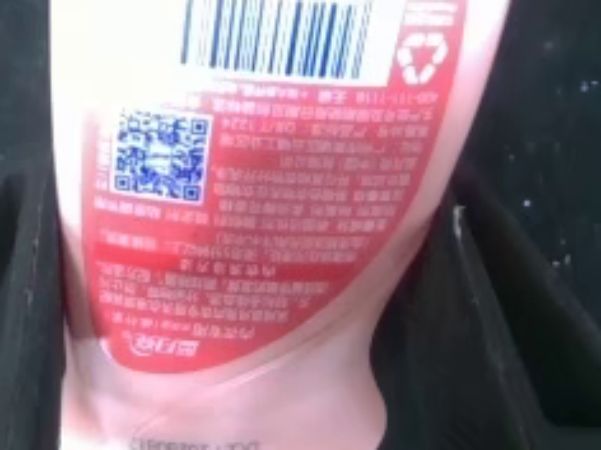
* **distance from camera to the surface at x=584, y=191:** 133 millimeters
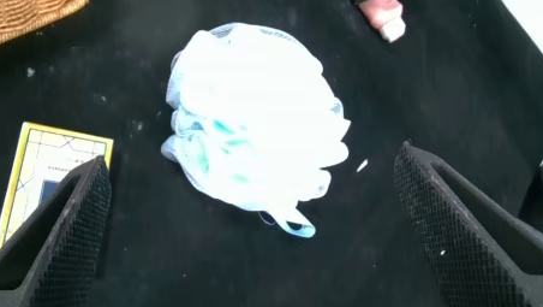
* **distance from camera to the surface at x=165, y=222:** 294 millimeters
